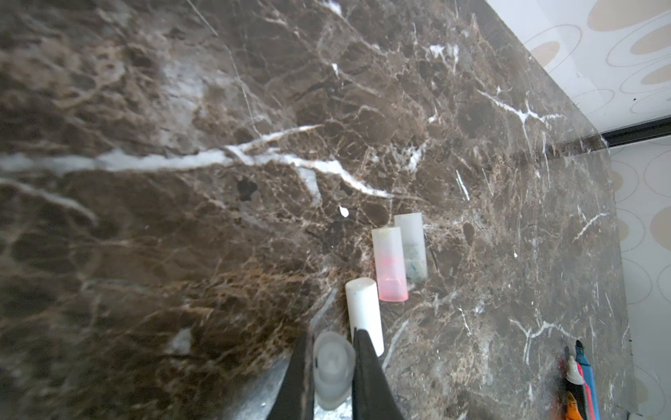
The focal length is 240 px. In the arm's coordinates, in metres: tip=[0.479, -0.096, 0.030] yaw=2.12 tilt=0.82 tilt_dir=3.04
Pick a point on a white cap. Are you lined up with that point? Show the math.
White cap: at (362, 287)
Going straight down, the gripper lands at: (332, 343)
Offset right in the picture ≈ 0.019 m
Offset up in the picture ≈ 0.019 m
Picture right, in the arm's axes = (cos(yaw), sin(yaw)) = (cos(2.12), sin(2.12)) = (-0.522, 0.853)
Picture up, in the arm's axes = (-sin(yaw), cos(yaw)) = (-0.853, -0.522)
Move = offset right × picture right + offset up × picture up = 0.019 × (-0.522, 0.853) + 0.019 × (-0.853, -0.522) = (-0.026, 0.006) m
Goal = tip + move = (0.479, -0.096) + (-0.026, 0.006) = (0.453, -0.090) m
Length of the move = √((-0.026)² + 0.006²) = 0.027 m
Lined up (within 0.02 m)? 0.027 ≥ 0.02, so no
